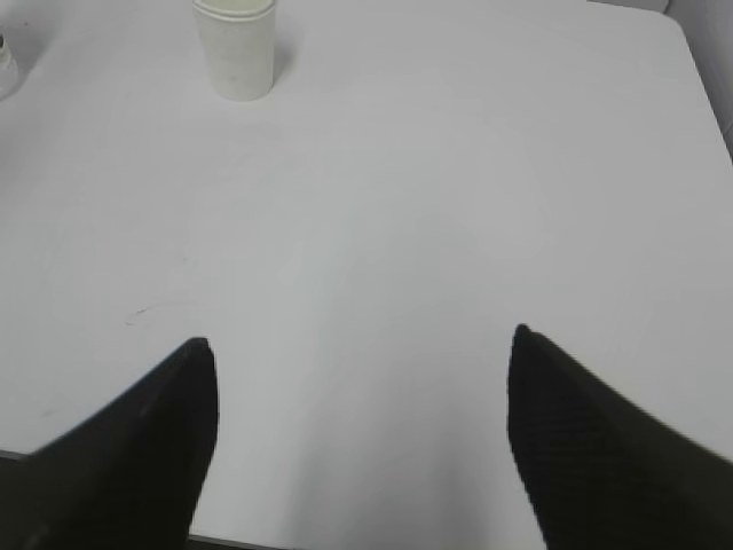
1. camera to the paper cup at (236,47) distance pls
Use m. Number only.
0.451
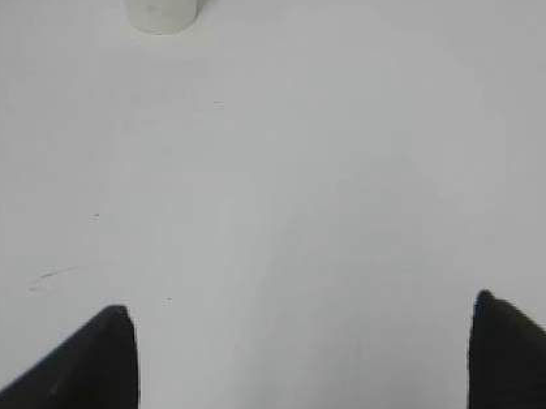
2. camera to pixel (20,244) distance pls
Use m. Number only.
0.382
